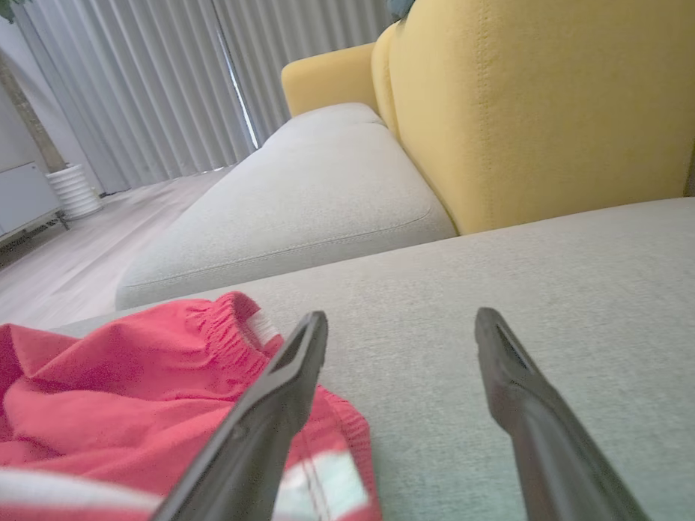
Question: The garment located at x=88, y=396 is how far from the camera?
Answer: 197 mm

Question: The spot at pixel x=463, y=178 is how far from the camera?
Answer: 527 mm

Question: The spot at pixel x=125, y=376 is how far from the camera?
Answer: 224 mm

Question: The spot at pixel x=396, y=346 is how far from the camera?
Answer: 228 mm

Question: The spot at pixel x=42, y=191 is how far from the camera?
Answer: 2707 mm

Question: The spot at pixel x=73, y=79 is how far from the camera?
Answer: 3472 mm

